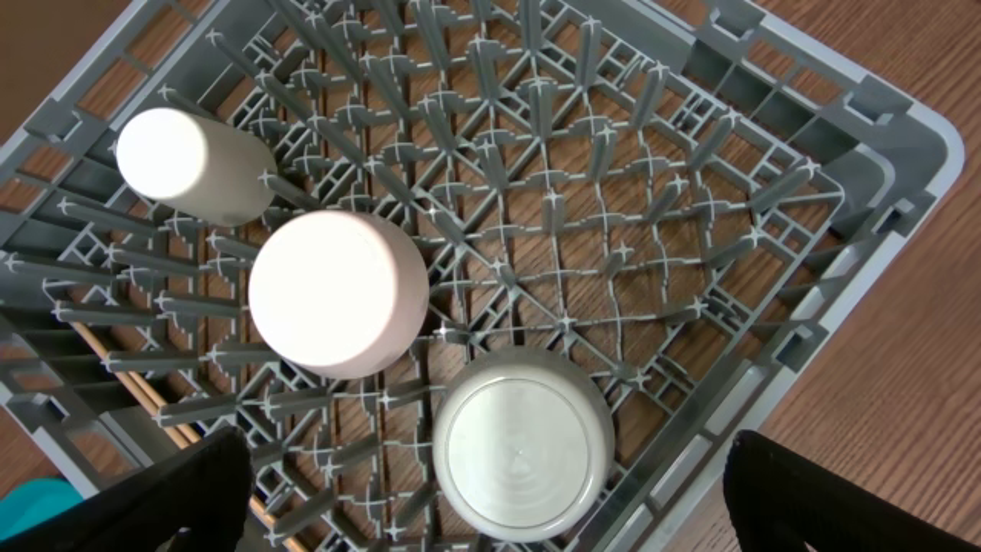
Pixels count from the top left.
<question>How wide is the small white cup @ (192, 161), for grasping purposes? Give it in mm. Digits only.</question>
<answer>60</answer>
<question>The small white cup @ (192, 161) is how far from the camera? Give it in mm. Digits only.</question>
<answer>304</answer>
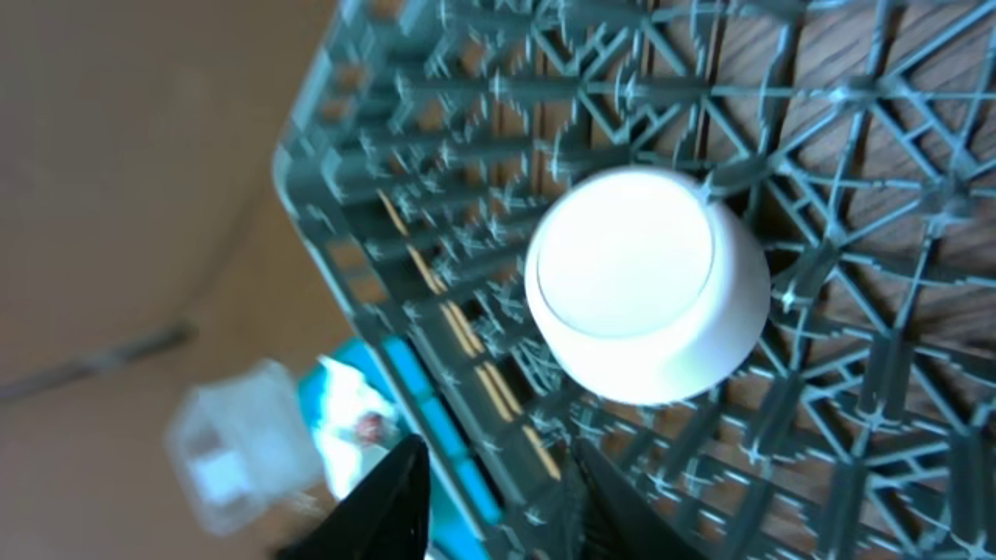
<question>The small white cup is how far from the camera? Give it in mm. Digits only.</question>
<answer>232</answer>
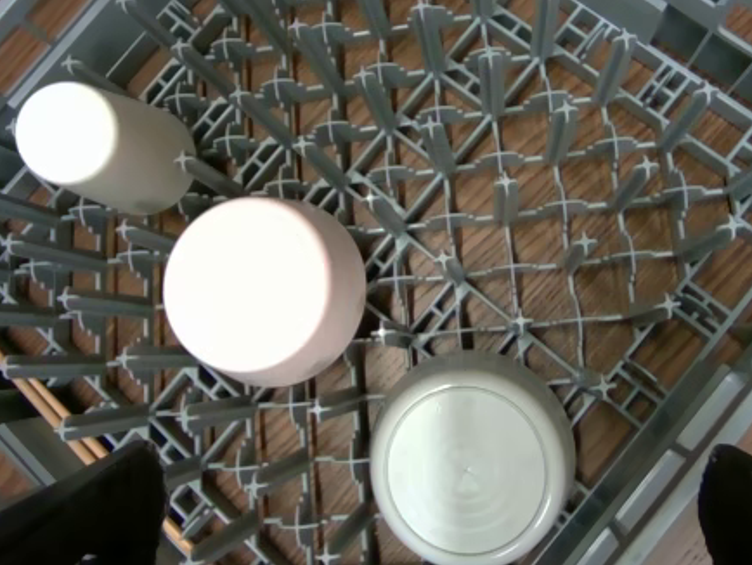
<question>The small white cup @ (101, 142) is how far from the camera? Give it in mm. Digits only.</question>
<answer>306</answer>
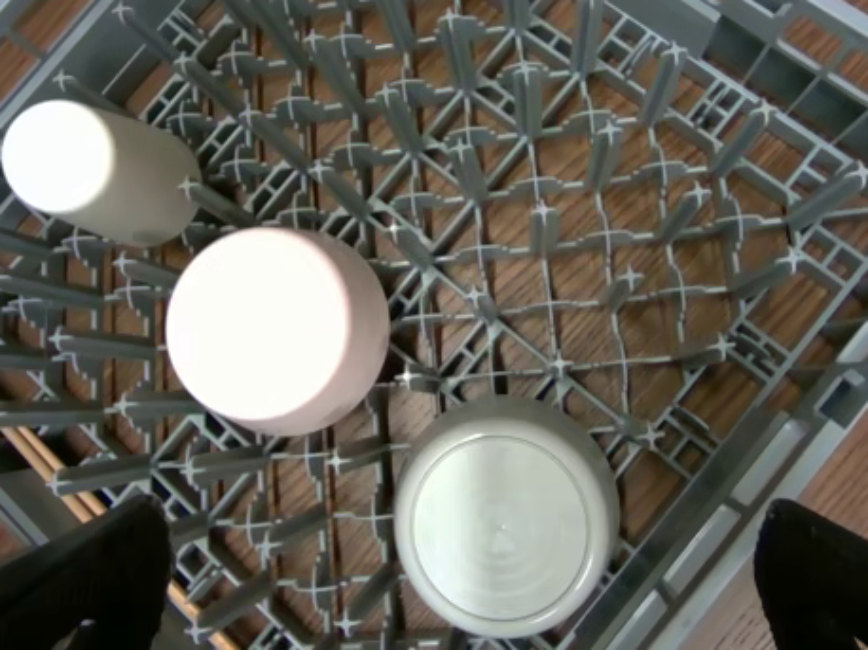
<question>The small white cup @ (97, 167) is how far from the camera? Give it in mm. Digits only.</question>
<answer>303</answer>
